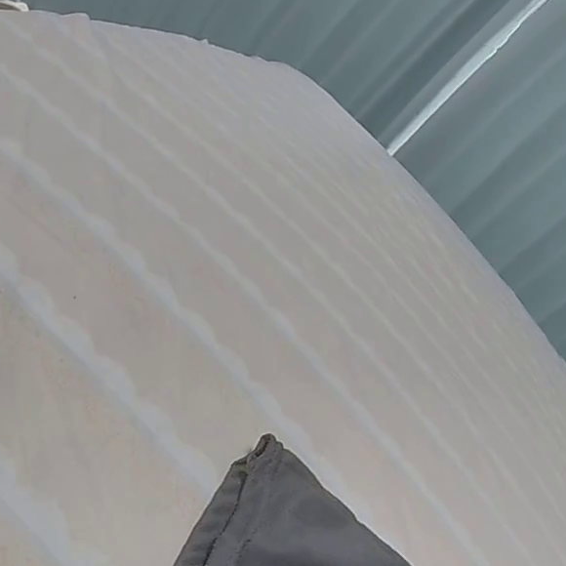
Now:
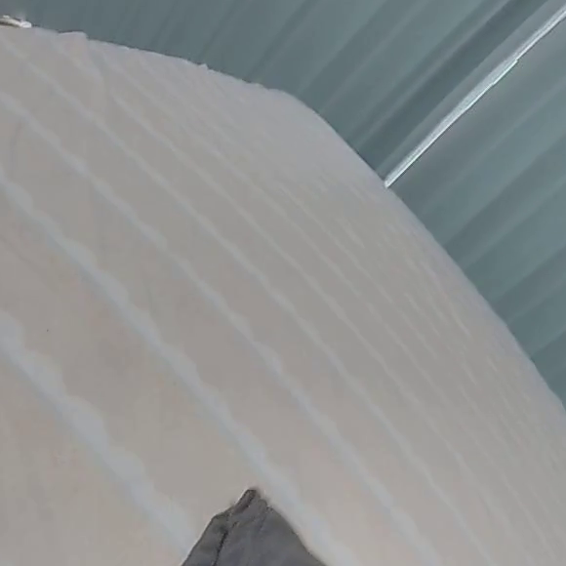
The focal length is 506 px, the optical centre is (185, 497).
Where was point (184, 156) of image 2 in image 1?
[191, 132]
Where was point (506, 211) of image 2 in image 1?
[510, 178]
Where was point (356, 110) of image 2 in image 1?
[357, 82]
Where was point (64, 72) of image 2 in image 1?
[71, 55]
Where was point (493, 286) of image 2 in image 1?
[498, 253]
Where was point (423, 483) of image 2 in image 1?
[430, 438]
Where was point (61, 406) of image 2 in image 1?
[92, 364]
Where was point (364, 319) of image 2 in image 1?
[370, 285]
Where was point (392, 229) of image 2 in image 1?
[397, 198]
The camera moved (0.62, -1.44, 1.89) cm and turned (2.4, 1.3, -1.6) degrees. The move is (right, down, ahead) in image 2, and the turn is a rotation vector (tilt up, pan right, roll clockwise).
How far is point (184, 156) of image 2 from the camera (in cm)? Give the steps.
Match in image 1: (191, 132)
Lens distortion: too large to triangulate
Depth ≈ 42.1 cm
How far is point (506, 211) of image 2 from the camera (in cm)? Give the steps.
Match in image 1: (510, 178)
Lens distortion: too large to triangulate
Depth ≈ 109.1 cm
